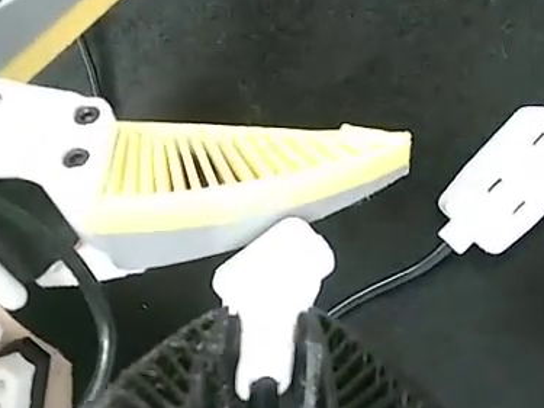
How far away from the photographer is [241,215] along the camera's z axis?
0.143 metres

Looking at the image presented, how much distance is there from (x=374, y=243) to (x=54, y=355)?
140 millimetres

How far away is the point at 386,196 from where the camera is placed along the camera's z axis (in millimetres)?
252

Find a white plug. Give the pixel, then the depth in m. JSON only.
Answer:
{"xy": [272, 280], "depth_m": 0.138}

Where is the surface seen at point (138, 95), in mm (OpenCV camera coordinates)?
(-50, -41, 256)

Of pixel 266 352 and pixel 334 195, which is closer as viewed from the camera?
pixel 266 352

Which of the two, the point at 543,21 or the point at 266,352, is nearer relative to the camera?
the point at 266,352

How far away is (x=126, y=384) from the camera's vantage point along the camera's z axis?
10.7 cm

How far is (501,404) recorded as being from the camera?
0.259 m

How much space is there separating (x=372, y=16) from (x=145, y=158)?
5.12 inches

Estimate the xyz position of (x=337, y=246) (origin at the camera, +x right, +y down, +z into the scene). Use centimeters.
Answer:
(2.6, 1.6, 25.7)

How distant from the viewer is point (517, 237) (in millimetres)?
231

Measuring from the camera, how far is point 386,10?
0.797ft

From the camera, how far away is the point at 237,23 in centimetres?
24.9

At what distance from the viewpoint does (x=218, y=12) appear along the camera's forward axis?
249 mm

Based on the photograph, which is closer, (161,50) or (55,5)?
(55,5)

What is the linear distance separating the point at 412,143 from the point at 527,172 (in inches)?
1.71

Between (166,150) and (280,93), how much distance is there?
10.9cm
